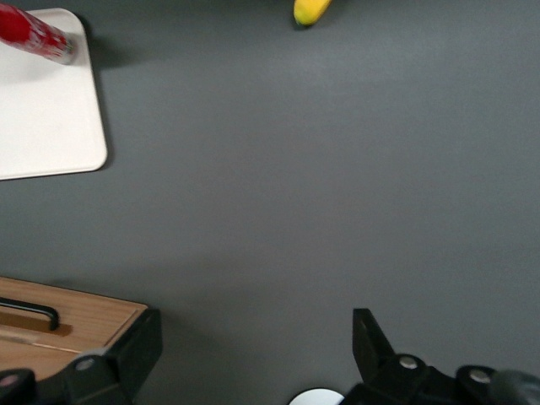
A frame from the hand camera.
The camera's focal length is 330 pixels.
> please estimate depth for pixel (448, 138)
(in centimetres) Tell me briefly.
Looking through the camera, pixel (448, 138) is about 57.5 centimetres away.
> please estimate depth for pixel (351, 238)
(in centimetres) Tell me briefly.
Looking through the camera, pixel (351, 238) is about 60.7 centimetres away.
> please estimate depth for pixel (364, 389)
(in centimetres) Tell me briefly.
Looking through the camera, pixel (364, 389) is about 7.7 centimetres away.
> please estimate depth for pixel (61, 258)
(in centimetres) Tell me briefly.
Looking through the camera, pixel (61, 258) is about 60.2 centimetres away.
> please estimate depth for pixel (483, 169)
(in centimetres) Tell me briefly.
Looking through the camera, pixel (483, 169) is about 58.7 centimetres away.
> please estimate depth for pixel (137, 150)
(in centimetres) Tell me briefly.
Looking through the camera, pixel (137, 150) is about 56.8 centimetres away.
